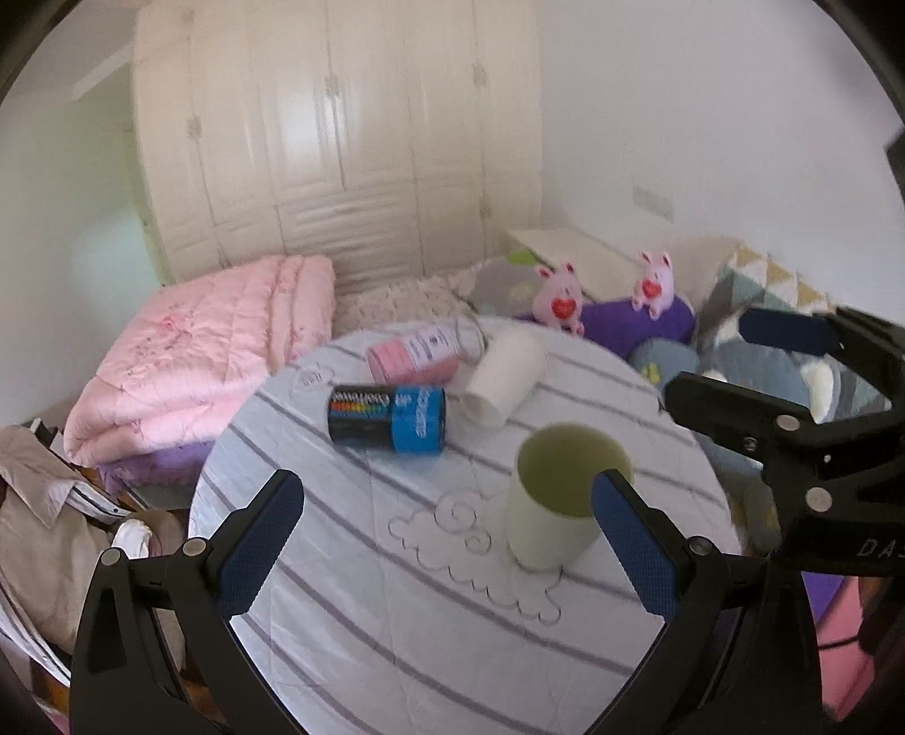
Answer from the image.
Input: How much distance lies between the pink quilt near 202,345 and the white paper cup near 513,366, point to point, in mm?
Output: Around 918 mm
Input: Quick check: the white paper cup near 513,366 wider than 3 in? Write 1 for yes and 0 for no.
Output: 0
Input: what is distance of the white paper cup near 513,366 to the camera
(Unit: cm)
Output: Around 35.0 cm
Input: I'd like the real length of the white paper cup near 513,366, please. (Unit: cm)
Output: Around 11.1 cm
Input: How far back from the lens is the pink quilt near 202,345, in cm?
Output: Around 83.7 cm
